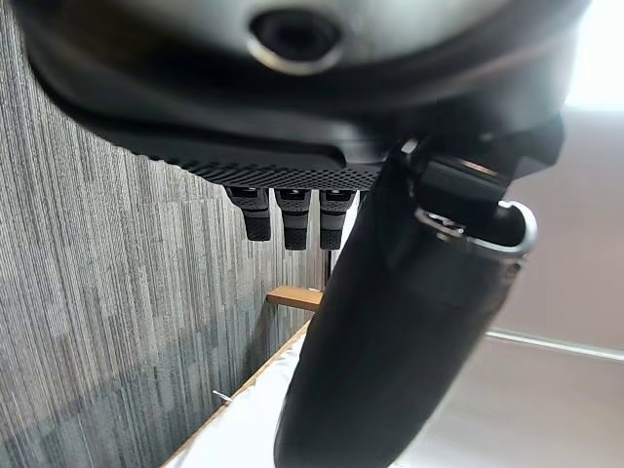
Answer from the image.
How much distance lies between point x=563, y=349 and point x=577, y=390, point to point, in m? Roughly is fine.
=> 0.21
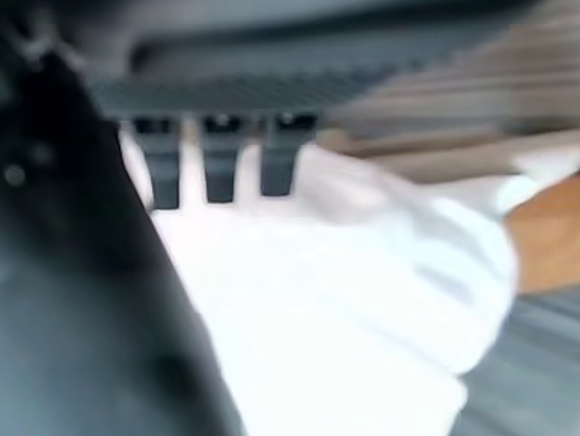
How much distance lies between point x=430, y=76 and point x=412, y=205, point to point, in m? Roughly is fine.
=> 0.60
